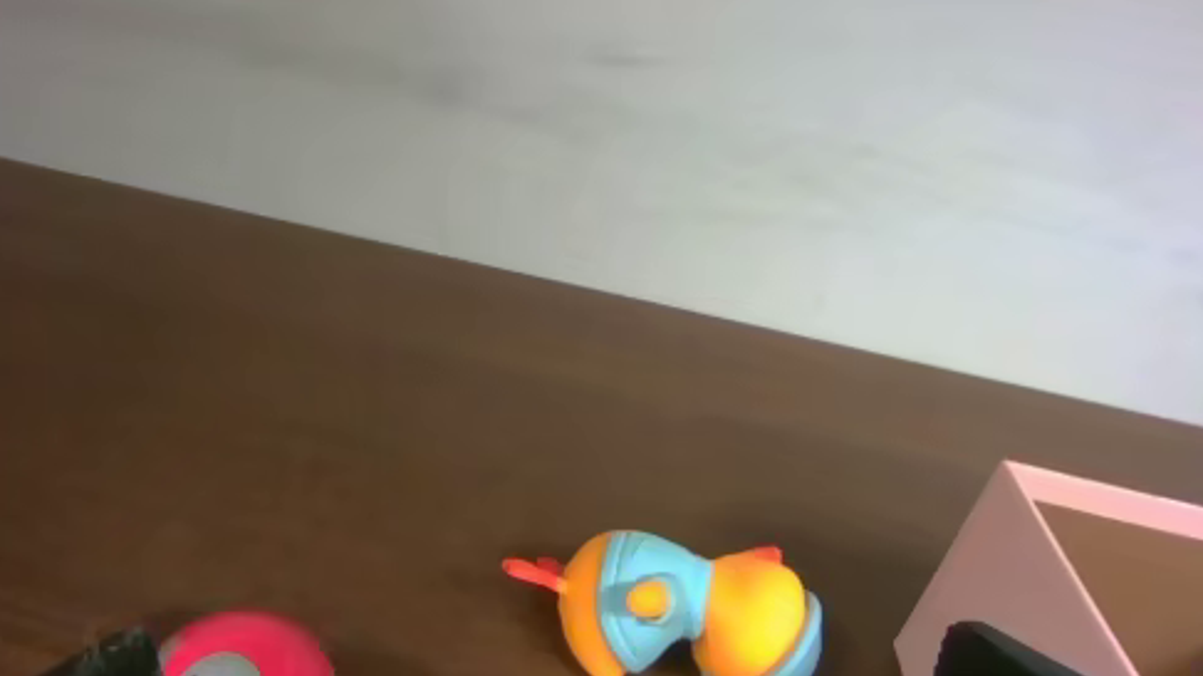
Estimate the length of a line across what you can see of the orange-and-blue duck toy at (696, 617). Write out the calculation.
True size ≈ 9.6 cm
Edges: (561, 602), (819, 632)
Apparent size = √((819 - 561)² + (632 - 602)²) = 260 px
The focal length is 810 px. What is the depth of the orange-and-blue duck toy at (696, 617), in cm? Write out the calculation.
Depth = focal length · true size / apparent size = 810 · 9.6 / 260 = 29.9 cm
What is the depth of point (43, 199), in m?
0.594
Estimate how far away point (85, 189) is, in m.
0.621
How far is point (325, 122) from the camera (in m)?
0.590
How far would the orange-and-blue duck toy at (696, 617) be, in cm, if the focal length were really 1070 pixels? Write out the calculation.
Depth = focal length · true size / apparent size = 1070 · 9.6 / 260 = 39.5 cm
